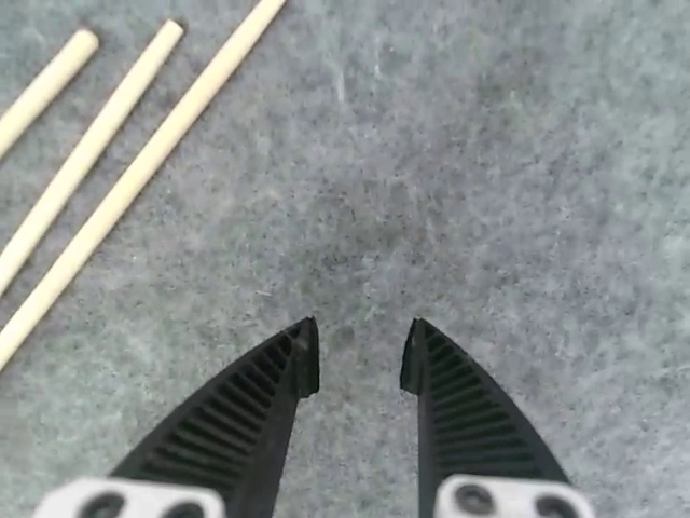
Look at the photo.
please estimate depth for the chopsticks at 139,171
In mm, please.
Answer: 132 mm
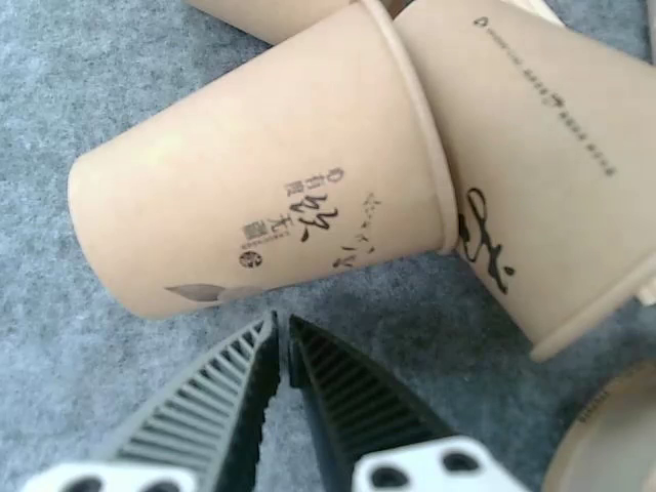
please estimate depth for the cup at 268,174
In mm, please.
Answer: 105 mm
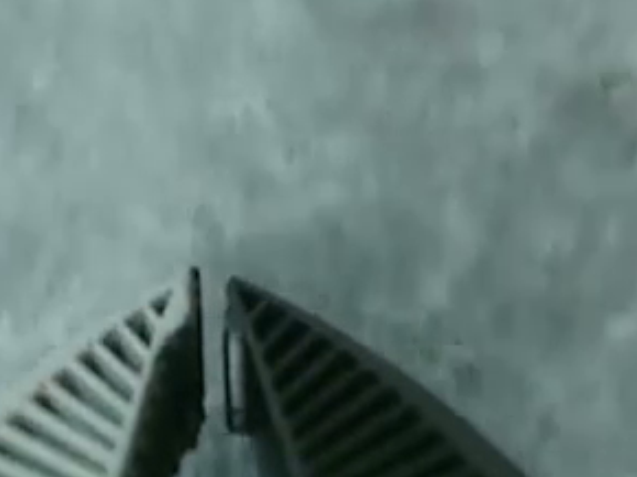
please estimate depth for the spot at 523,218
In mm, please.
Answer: 174 mm
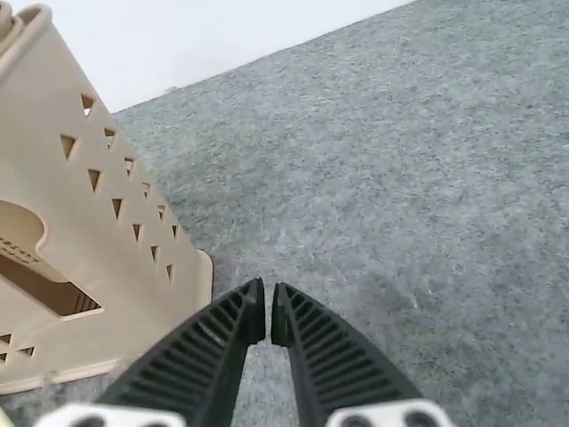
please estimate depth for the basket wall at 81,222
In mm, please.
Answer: 148 mm
